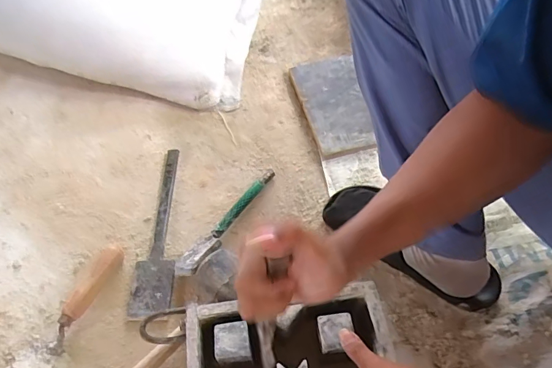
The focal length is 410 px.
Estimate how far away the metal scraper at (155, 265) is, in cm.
69.0
